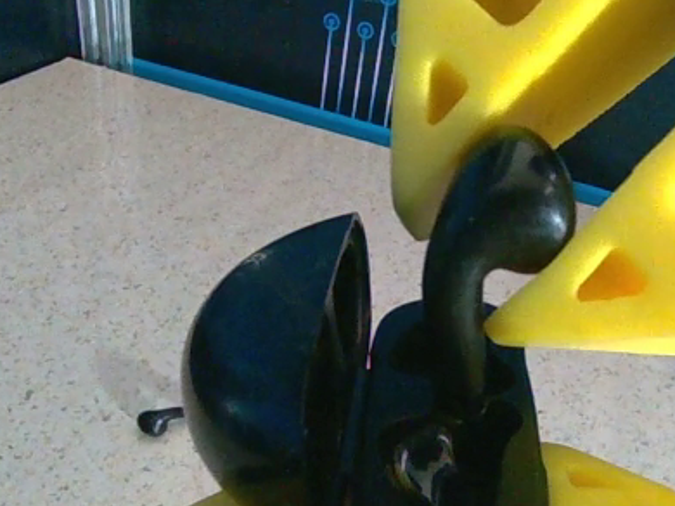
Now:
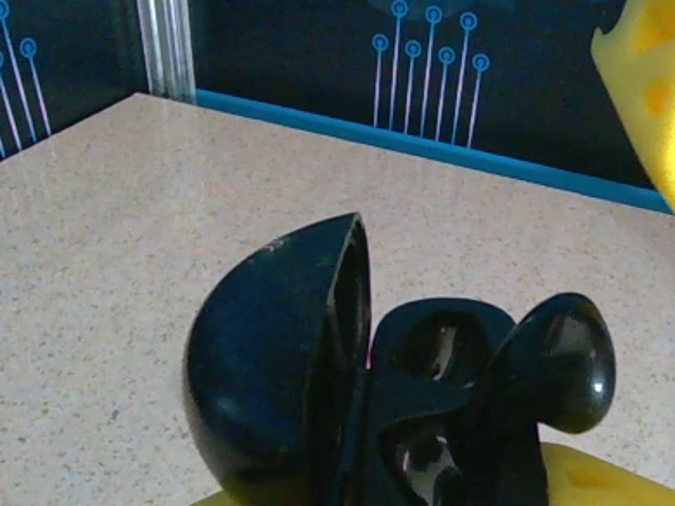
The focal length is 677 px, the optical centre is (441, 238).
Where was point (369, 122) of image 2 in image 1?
[315, 103]
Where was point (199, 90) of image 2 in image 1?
[137, 60]
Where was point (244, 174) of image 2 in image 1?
[182, 148]
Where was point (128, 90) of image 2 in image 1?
[59, 54]
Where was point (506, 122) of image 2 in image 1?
hidden
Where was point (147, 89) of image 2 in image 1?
[80, 54]
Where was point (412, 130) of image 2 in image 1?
[360, 115]
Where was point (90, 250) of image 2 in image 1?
[9, 219]
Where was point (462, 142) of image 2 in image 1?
hidden
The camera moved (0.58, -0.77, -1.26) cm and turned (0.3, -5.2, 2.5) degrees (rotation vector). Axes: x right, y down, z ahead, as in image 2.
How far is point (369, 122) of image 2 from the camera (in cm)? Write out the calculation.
In image 1: (315, 103)
Lens distortion: small
Corrected for the turn = (315, 103) rotated by (-0.3, 5.2, -2.5) degrees = (372, 113)
Disparity in y = 113 - 122 = -9 px, too small to triangulate
Depth by eye ~ 76.4 cm
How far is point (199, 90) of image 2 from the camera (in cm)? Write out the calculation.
In image 1: (137, 60)
Lens distortion: small
Corrected for the turn = (137, 60) rotated by (-0.3, 5.2, -2.5) degrees = (201, 82)
Disparity in y = 82 - 90 = -8 px, too small to triangulate
Depth by eye ~ 80.4 cm
